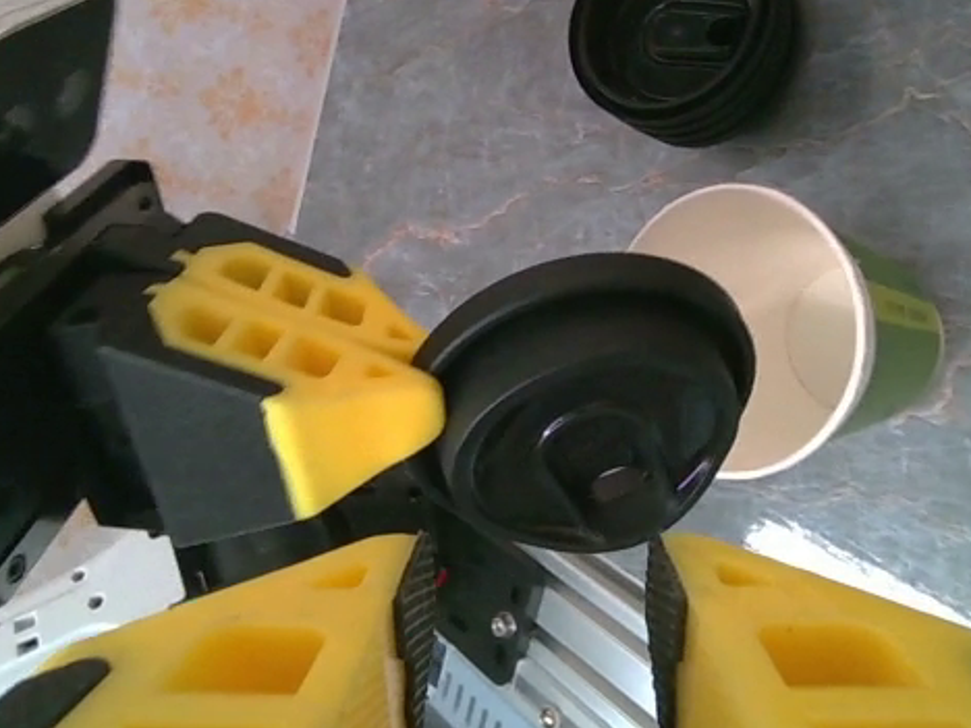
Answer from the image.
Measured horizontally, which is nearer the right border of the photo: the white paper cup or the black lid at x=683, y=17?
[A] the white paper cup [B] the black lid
A

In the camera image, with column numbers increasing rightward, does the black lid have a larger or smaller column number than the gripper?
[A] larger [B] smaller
A

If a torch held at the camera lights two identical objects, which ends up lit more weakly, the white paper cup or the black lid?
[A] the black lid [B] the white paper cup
A

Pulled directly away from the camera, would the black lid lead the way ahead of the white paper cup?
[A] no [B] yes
B

